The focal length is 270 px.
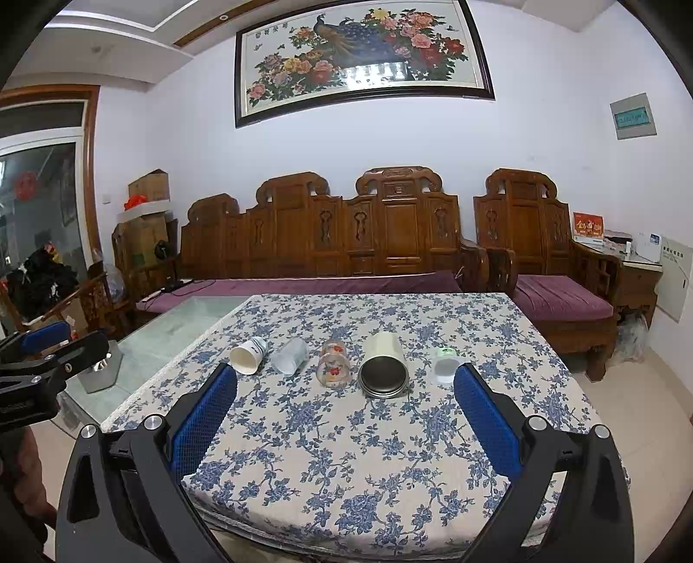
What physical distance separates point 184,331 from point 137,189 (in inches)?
76.94

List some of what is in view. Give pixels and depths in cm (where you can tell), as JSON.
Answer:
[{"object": "flowered glass", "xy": [333, 363]}, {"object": "white paper cup", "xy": [247, 355], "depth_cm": 55.4}, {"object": "small white-green cup", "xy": [446, 365], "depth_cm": 46.9}, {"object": "clear plastic cup", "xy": [291, 355]}, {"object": "cream steel-lined tumbler", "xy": [383, 365], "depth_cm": 49.1}]

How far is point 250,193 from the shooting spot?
1.779 m

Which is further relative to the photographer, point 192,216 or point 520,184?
point 192,216

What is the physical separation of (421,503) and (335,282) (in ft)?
4.332

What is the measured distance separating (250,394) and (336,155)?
154.4 cm

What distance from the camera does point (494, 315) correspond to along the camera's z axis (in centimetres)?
71.6

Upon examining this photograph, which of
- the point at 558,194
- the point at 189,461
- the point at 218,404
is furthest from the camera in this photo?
the point at 558,194

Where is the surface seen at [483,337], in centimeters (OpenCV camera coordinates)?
(35.7, 11.7, 61.6)

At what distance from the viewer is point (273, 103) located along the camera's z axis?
4.983 ft

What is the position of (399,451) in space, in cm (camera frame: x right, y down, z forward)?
(8.3, 24.0, 34.4)

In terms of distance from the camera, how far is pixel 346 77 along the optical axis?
1367mm

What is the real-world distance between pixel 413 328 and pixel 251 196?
1.600 metres

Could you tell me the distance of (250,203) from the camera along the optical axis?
1.800 metres

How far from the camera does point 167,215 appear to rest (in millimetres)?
1985

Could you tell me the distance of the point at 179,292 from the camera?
162.5 cm

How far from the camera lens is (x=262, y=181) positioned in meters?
1.732

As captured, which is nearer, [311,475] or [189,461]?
[189,461]
